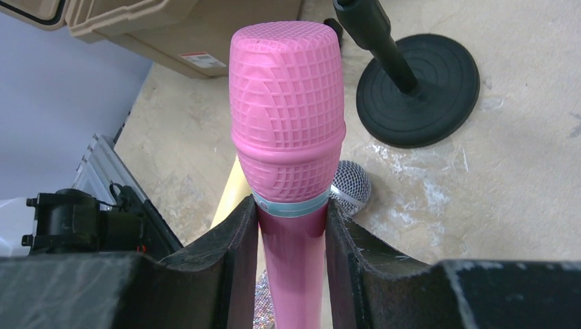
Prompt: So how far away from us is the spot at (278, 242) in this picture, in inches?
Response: 3.5 inches or so.

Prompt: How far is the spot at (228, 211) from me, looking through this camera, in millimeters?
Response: Roughly 346 millimeters from the viewpoint.

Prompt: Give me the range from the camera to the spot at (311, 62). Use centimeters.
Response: 9.1 centimeters, roughly.

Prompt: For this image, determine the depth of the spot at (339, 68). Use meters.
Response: About 0.102 meters from the camera.

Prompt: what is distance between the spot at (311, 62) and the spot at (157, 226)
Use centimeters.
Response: Around 45.4 centimeters.

